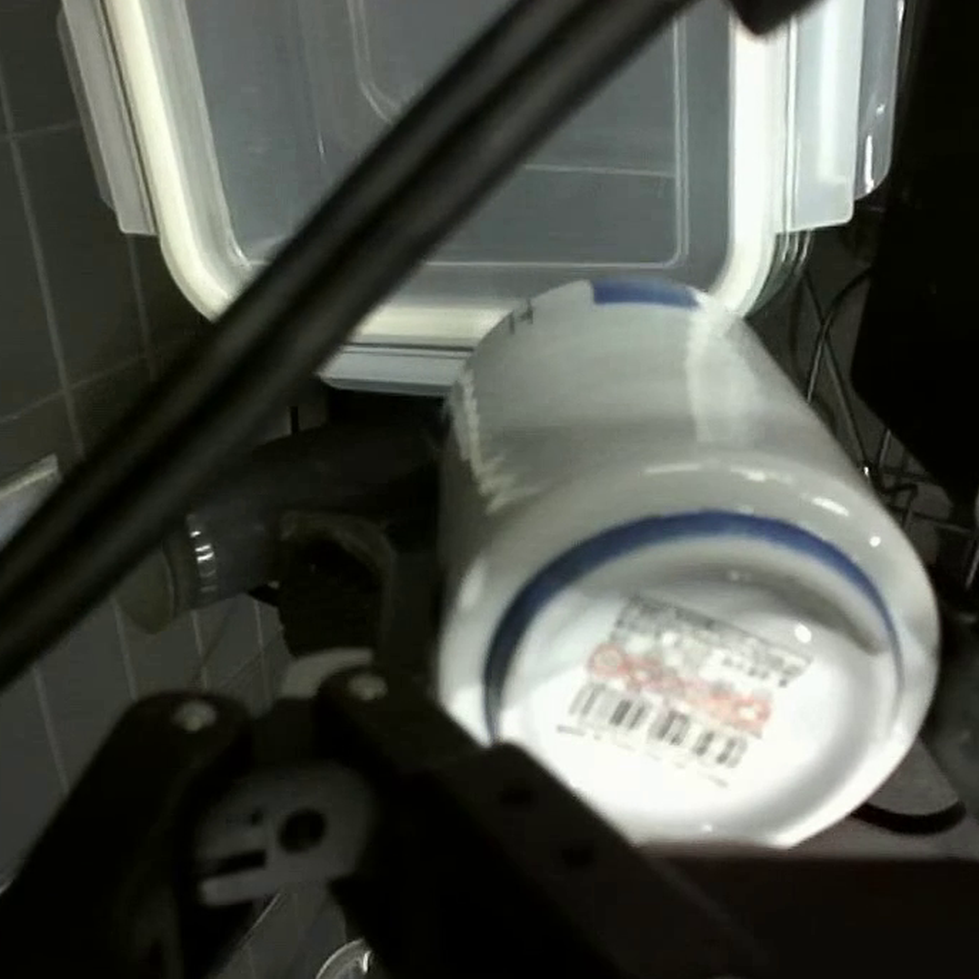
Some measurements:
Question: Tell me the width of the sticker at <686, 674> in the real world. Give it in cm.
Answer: Around 3 centimetres across.

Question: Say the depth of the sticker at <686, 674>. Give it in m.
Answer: The sticker at <686, 674> sits about 0.14 metres away.

